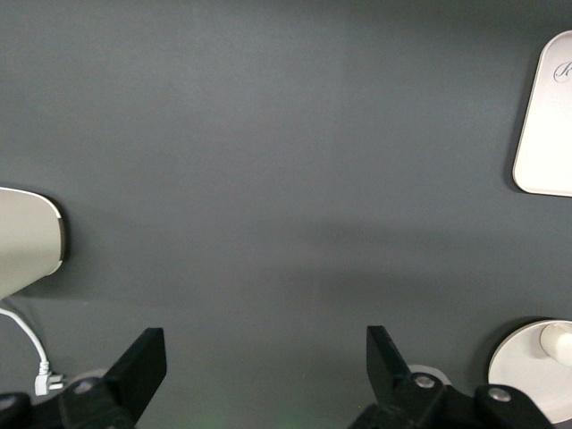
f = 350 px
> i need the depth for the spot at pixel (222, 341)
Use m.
Close to 0.590m.
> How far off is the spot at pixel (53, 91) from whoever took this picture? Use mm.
496mm from the camera.
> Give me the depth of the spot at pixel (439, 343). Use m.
Its depth is about 0.584m.
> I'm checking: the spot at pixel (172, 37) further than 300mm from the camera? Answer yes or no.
yes
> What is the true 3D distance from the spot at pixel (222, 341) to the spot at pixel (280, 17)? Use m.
They're about 0.510m apart.
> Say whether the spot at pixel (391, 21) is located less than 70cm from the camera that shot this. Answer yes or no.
yes
